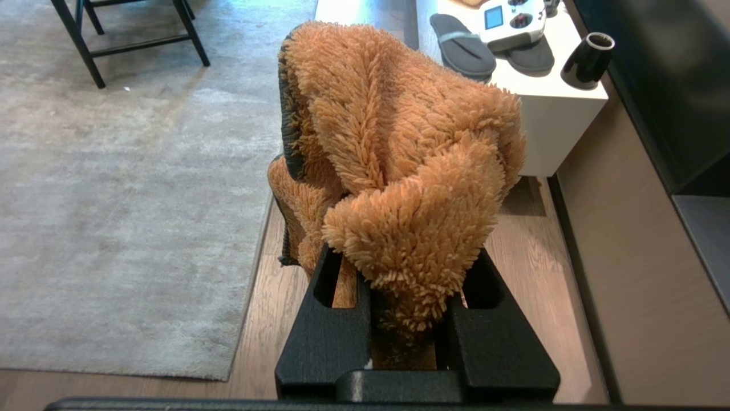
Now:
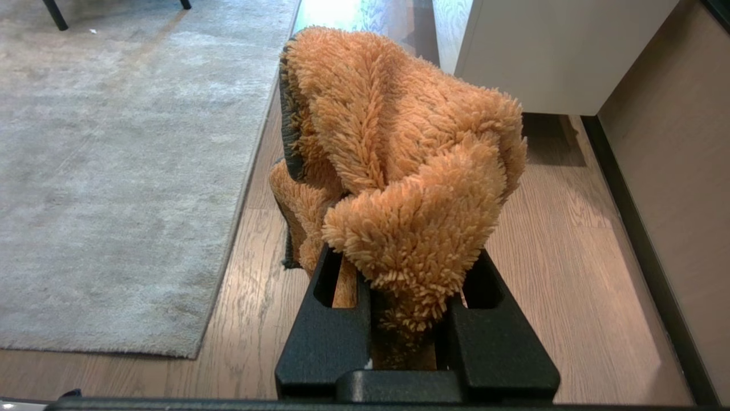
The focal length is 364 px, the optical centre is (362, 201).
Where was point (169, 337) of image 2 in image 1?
[206, 364]
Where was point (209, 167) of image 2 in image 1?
[232, 218]
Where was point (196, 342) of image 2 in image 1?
[227, 367]
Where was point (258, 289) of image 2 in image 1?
[274, 324]
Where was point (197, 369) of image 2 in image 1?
[228, 389]
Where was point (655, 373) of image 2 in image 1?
[586, 393]
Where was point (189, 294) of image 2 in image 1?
[220, 329]
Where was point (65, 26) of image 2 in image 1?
[103, 84]
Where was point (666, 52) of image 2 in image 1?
[602, 136]
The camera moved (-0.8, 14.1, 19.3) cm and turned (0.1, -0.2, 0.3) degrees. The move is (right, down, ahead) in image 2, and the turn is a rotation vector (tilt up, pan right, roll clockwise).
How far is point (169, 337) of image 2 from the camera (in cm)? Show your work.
Same point in image 1: (206, 364)
Lens distortion: small
Without the rotation = (206, 364) rotated by (-0.1, 0.2, -0.3) degrees = (208, 365)
Shift in x = 208 - 169 = 39 px
Pixels from centre = 208 - 362 = -154 px
Depth = (focal length × move right - pixels from centre × move ahead) / shift = (364 × (-0.8) - (-154) × 19.3) / 39 = (-291.2 - (-2972.2)) / 39 = 2681 / 39 = 68.7 cm
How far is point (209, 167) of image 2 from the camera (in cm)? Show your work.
Same point in image 1: (232, 218)
Lens distortion: small
Without the rotation = (232, 218) rotated by (-0.1, 0.2, -0.3) degrees = (234, 219)
Shift in y = 219 - 167 = 52 px
Pixels from centre = 219 - 201 = 18 px
Depth = (focal length × move down - pixels from centre × move ahead) / shift = (364 × 14.1 - 18 × 19.3) / 52 = (5132.4 - 347.4) / 52 = 4785 / 52 = 92.0 cm
